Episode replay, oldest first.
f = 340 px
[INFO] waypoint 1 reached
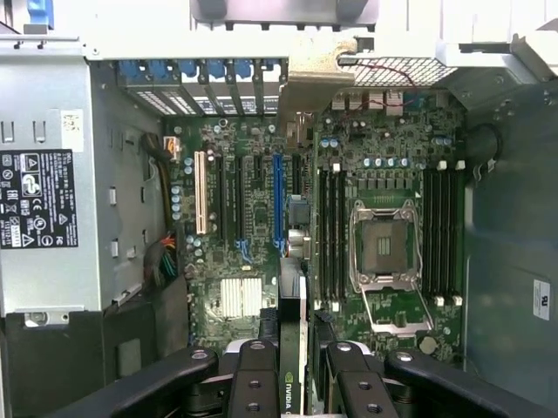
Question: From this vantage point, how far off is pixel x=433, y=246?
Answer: 37.8 centimetres

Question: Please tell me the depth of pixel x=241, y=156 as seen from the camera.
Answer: 36.9 centimetres

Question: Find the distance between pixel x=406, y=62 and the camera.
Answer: 24.9 centimetres

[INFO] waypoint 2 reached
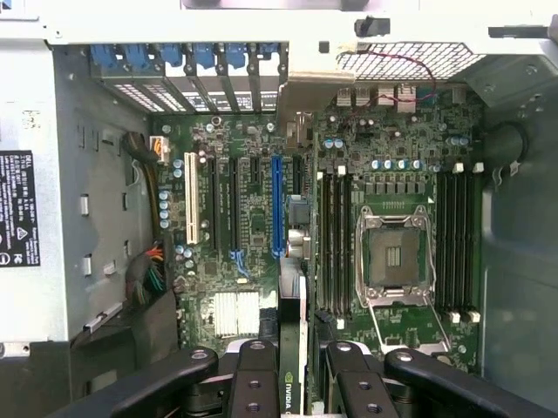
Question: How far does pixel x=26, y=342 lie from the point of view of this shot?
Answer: 19.2 centimetres

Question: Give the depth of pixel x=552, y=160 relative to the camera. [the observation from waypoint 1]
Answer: 25.3 centimetres

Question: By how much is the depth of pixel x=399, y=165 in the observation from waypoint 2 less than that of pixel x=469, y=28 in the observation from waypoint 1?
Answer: 5.7 centimetres

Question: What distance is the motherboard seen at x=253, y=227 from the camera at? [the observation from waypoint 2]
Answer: 33.8 centimetres

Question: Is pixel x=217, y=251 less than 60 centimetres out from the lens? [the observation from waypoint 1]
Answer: Yep

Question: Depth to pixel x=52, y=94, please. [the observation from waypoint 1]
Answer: 21.8 centimetres

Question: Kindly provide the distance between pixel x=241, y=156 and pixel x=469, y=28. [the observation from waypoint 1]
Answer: 30.0 centimetres

